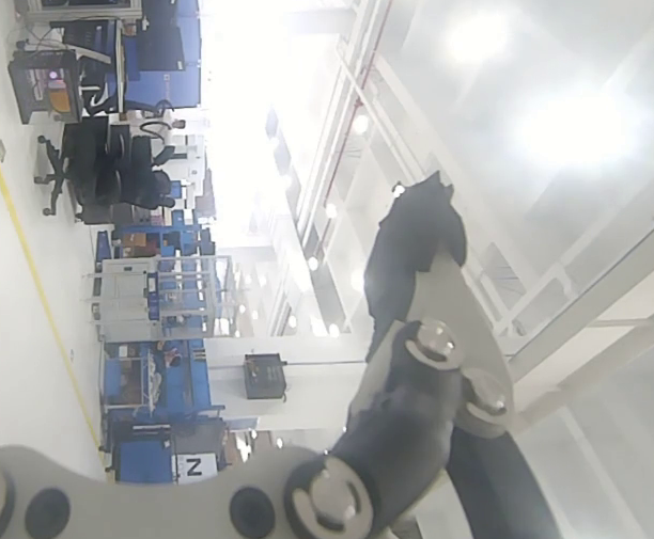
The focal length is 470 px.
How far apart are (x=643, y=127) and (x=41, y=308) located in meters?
4.570

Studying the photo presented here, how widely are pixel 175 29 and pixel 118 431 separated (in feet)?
15.594

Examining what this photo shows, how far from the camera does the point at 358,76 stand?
6292 millimetres

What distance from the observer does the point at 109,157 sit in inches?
141.82

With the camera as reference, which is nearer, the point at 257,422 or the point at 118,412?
the point at 118,412

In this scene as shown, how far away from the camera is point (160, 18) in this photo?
3.209 meters

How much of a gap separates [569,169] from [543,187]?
11.40 inches

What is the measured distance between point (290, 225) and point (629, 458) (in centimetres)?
396.6

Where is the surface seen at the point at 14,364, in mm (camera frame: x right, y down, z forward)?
(-2035, 667, 2845)

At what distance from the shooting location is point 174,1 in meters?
3.202

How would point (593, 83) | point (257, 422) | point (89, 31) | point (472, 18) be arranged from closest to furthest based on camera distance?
point (89, 31) → point (593, 83) → point (472, 18) → point (257, 422)

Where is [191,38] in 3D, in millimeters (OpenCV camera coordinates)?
(-1050, -1866, 3498)

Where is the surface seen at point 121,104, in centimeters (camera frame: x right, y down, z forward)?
(-165.6, -134.8, 348.5)

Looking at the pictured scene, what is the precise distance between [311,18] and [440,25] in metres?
1.648

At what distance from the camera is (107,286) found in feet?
17.752

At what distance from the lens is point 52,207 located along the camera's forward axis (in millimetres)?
3445

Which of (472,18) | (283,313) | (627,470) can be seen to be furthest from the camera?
(283,313)

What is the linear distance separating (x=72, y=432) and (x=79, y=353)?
721 millimetres

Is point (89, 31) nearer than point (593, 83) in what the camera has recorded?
Yes

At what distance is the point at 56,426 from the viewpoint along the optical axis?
154.04 inches

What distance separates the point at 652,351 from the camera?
5.149m

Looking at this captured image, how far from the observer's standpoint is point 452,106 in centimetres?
548.1
